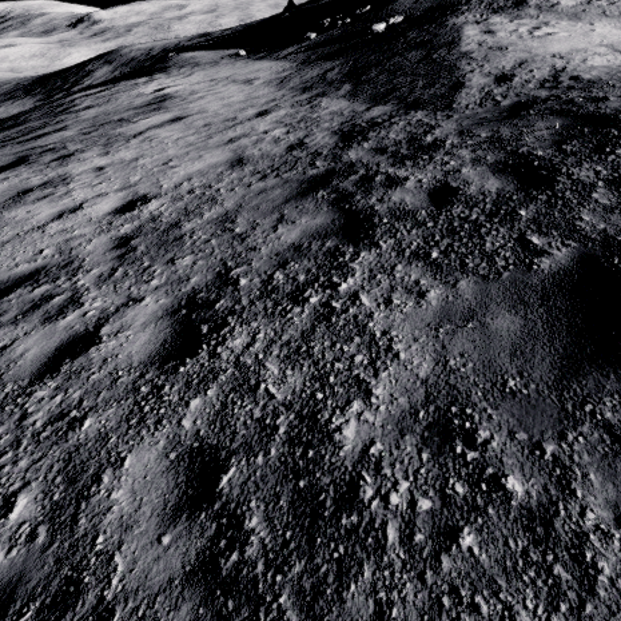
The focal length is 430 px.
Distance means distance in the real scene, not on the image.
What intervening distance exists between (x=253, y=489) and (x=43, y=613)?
3.30 ft

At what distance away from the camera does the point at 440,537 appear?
6.47 feet

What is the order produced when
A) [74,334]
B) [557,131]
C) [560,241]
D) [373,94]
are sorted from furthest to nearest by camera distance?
[373,94] → [557,131] → [74,334] → [560,241]

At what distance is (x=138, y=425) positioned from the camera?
291cm

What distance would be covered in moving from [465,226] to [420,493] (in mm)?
2824

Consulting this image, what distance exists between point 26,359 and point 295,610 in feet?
10.3

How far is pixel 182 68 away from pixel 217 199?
24.3 meters

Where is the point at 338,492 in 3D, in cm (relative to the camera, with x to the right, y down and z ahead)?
(15, 90, 225)

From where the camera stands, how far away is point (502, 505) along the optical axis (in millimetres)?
2007

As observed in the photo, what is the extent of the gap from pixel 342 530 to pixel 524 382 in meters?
1.31

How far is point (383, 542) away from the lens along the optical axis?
2011 mm

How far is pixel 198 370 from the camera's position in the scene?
3.25m

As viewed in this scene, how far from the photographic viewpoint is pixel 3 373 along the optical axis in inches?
145

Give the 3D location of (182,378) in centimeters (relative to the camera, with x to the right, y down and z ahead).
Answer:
(-93, 48, 321)

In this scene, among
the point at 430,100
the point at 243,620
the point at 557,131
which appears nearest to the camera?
the point at 243,620

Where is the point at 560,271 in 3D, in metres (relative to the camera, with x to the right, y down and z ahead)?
(1.94, -0.31, 3.22)

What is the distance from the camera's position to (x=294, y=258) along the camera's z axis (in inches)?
171

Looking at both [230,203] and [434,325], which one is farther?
[230,203]

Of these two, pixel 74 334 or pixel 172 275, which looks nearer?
pixel 74 334

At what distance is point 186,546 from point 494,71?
1103cm

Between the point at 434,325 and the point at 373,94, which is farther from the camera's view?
the point at 373,94

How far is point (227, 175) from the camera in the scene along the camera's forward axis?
732 centimetres

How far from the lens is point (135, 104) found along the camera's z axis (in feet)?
50.1
